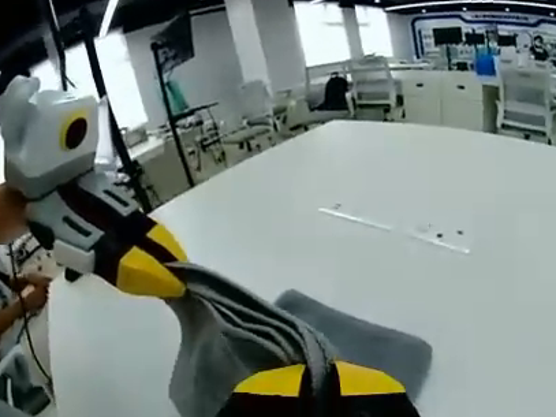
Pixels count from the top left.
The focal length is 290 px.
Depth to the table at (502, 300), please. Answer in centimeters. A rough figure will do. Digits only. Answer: 25
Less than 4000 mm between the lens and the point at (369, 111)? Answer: Yes.
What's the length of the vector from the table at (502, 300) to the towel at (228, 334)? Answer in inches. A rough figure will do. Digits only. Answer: 12
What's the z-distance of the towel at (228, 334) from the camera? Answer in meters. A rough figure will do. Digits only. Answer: 0.16
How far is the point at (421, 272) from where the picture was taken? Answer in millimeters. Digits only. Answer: 331
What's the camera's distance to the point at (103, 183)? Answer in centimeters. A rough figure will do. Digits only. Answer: 23
